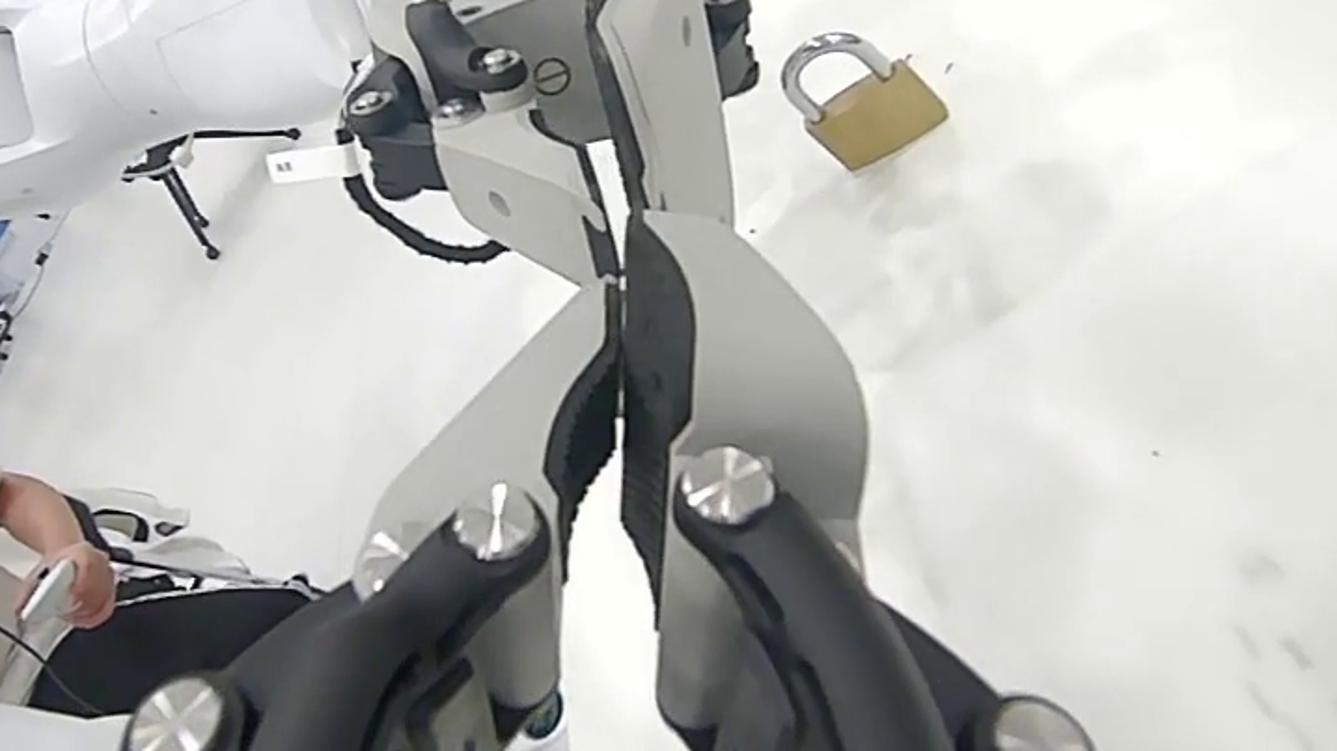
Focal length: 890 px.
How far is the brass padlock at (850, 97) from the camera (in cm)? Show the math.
Actual span ≈ 4.4 cm
Endpoints: (808, 126), (907, 60)
Span in pixels = √((907 − 808)² + (126 − 60)²) = 119 px
Distance = focal length × actual span / span in pixels = 890 × 4.4 / 119 = 32.9 cm
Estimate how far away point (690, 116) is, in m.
0.176
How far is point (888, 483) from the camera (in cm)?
29.0
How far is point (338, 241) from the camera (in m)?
3.076
